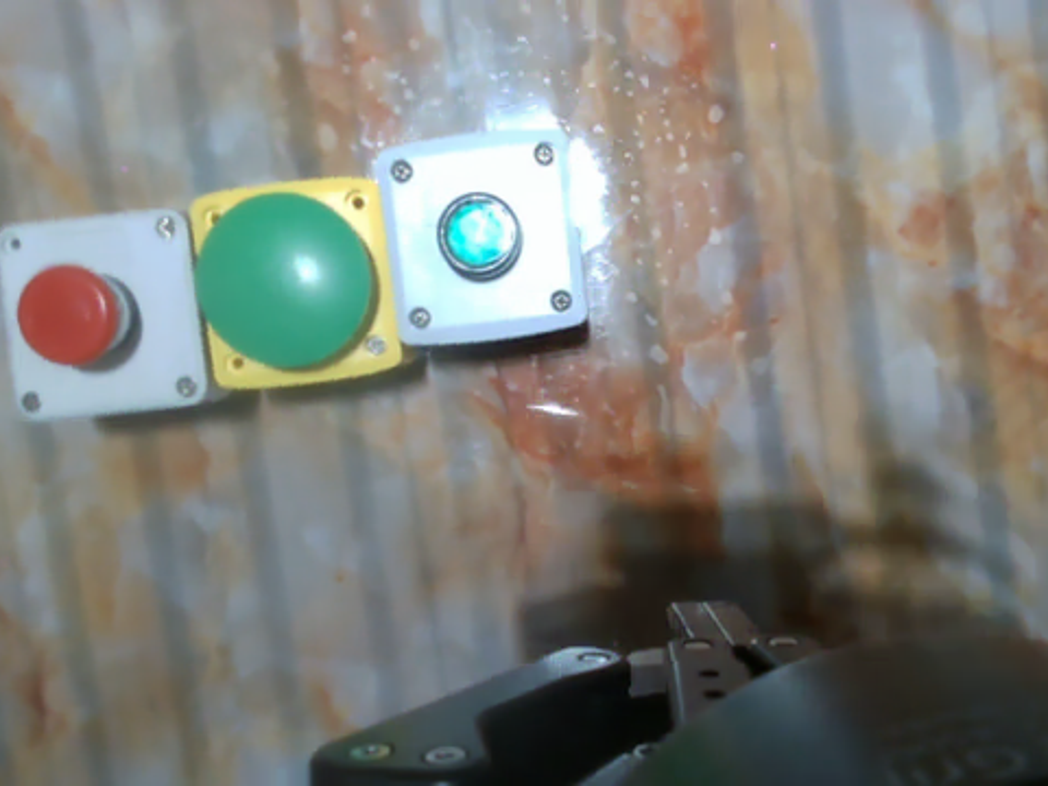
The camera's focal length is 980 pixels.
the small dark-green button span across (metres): 0.062
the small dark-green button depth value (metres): 0.344
